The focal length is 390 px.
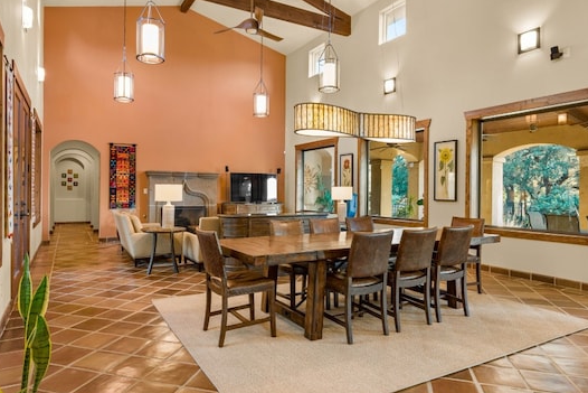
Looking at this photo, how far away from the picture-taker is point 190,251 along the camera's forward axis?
5.76 metres

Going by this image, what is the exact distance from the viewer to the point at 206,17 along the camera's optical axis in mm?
9935

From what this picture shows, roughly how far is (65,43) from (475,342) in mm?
9447

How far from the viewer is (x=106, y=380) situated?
2.33m

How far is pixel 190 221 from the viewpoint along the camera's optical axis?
9603mm

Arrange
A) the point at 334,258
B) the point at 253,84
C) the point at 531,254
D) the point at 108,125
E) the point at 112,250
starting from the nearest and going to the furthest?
the point at 334,258 → the point at 531,254 → the point at 112,250 → the point at 108,125 → the point at 253,84

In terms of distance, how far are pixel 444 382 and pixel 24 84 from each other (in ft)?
16.9

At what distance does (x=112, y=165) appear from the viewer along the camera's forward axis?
875 centimetres

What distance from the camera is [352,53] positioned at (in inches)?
337

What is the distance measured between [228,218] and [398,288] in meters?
2.94

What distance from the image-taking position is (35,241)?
6513mm

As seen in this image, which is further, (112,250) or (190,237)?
(112,250)

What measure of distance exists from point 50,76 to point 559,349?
9.73 metres

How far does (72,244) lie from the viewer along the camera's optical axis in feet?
26.5

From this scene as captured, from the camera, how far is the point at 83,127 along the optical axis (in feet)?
27.9

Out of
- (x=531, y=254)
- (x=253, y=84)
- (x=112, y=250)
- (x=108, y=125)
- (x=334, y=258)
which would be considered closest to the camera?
(x=334, y=258)

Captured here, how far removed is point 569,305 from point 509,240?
1.55 metres

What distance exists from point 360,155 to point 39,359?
7.50m

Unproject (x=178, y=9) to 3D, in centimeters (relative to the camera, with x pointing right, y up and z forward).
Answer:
(-293, 471, 951)

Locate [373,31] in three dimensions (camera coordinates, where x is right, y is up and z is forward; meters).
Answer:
(1.62, 3.37, 7.97)

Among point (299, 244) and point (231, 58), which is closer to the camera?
point (299, 244)

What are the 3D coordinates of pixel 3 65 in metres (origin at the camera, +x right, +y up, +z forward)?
(-2.30, 1.04, 2.90)

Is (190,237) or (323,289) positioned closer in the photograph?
(323,289)
